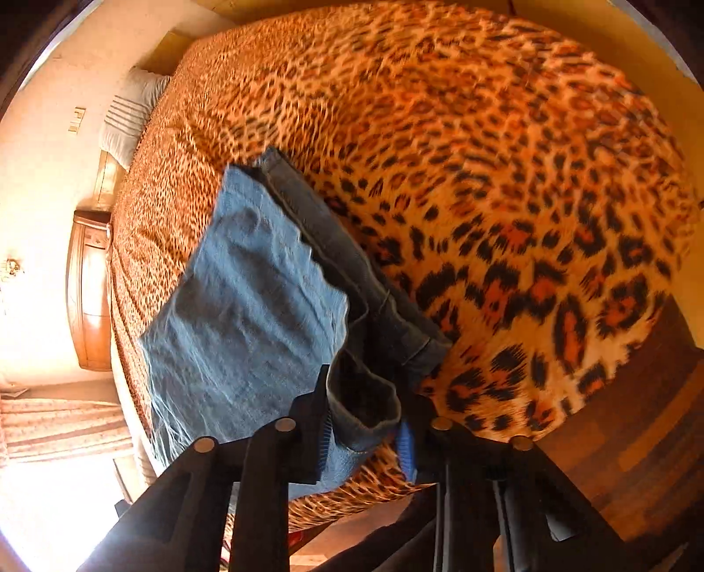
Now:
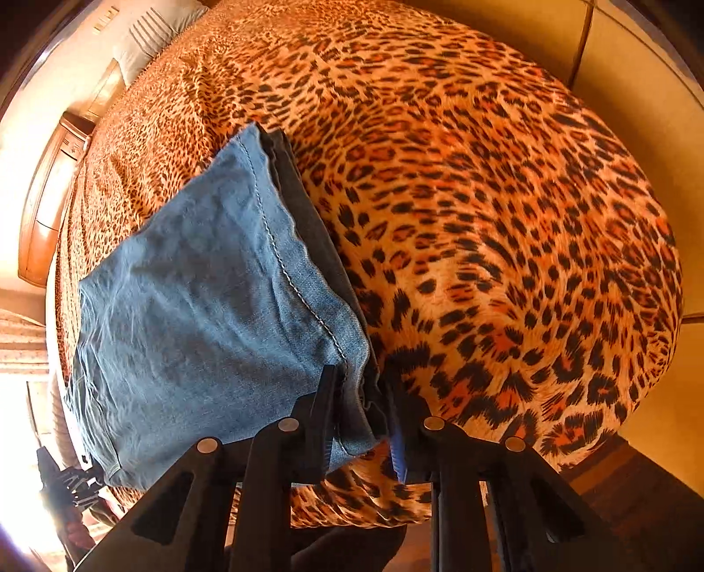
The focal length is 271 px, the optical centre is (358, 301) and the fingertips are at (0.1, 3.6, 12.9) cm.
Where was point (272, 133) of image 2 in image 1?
[265, 155]
